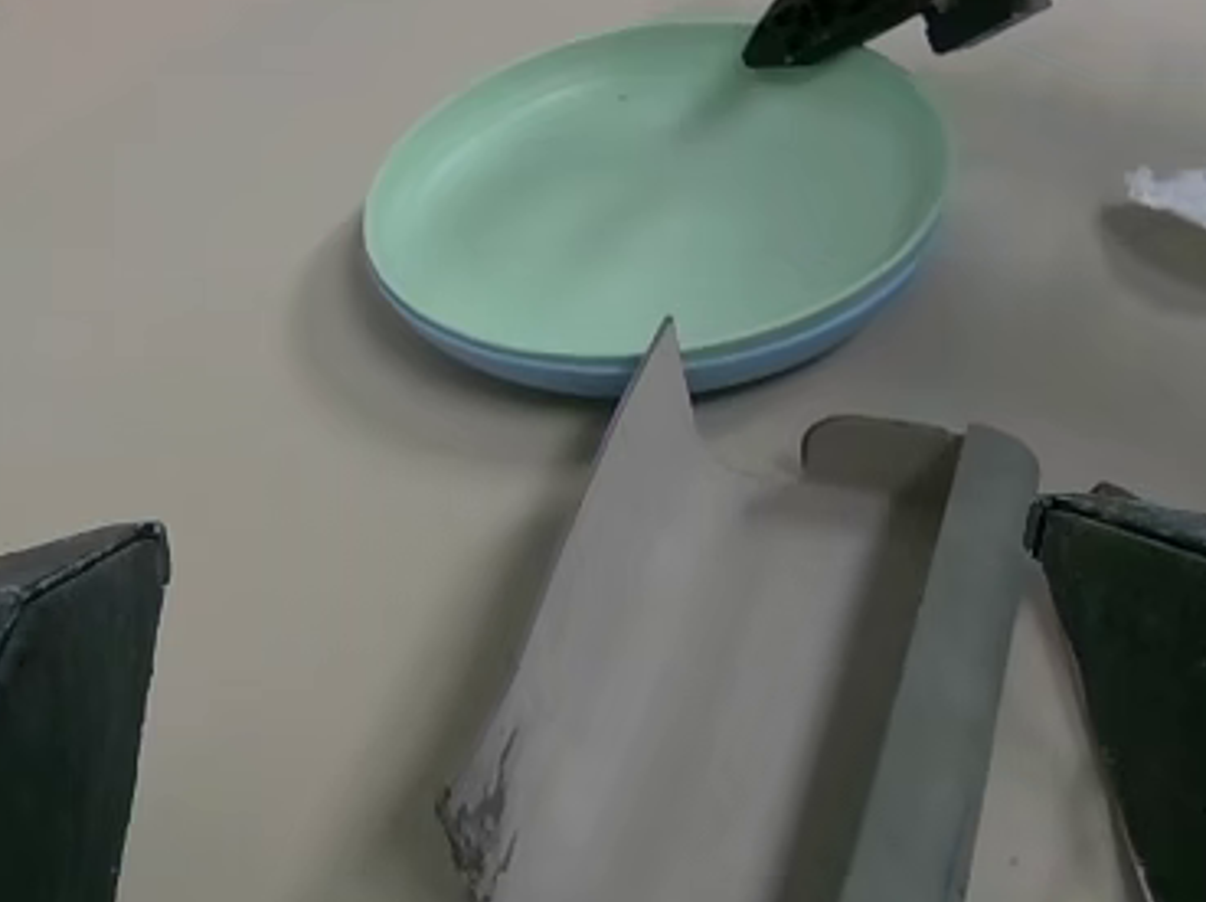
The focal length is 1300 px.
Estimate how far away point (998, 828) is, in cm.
25.6
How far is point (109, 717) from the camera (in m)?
0.089
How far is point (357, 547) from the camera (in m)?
0.354
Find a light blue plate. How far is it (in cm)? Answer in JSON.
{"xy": [534, 357], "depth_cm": 37.2}
